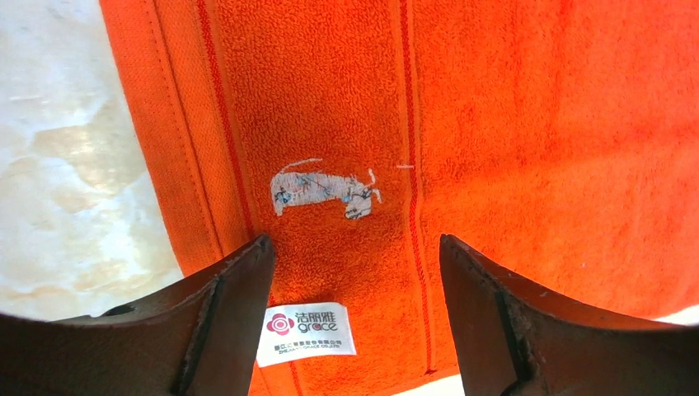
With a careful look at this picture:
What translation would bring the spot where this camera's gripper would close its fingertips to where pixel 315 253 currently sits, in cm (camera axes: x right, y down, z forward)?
(-1.8, 0.5, 0.9)

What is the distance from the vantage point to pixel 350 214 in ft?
0.51

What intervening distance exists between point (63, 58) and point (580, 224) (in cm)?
23.9

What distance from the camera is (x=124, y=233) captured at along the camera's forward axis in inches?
5.36

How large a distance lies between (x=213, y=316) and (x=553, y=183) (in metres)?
0.17

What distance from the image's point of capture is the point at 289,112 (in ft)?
0.45

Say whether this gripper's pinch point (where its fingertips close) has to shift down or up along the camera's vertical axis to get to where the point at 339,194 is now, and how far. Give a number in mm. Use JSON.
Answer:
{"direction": "up", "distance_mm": 21}

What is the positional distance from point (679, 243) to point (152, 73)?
11.65 inches

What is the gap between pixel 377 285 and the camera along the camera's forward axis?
170mm

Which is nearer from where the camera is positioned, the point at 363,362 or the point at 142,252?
the point at 142,252

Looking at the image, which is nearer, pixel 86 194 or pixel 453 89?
pixel 86 194

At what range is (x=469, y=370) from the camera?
0.363 ft

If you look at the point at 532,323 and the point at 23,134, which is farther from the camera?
the point at 23,134

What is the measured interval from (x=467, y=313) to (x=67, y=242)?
0.15m

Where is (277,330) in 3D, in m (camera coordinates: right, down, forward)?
(-0.036, 0.060, 0.162)

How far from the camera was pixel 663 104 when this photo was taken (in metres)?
0.18

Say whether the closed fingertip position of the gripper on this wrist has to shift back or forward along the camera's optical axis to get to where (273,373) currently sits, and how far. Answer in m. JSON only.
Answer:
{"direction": "forward", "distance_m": 0.021}

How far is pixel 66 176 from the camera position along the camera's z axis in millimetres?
126

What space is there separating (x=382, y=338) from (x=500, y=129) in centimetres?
11.7

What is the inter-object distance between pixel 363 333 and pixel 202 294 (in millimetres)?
110

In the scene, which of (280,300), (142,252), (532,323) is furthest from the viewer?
(280,300)

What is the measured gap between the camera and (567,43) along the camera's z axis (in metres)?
0.16

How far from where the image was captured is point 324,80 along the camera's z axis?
0.449 ft

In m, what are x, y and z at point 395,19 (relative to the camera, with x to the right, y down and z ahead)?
(0.015, -0.069, 0.136)

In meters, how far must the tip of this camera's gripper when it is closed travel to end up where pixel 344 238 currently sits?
0.01

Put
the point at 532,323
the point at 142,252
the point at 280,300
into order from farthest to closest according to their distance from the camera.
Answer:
1. the point at 280,300
2. the point at 142,252
3. the point at 532,323

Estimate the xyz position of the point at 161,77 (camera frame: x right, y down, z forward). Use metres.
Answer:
(-0.068, -0.042, 0.123)
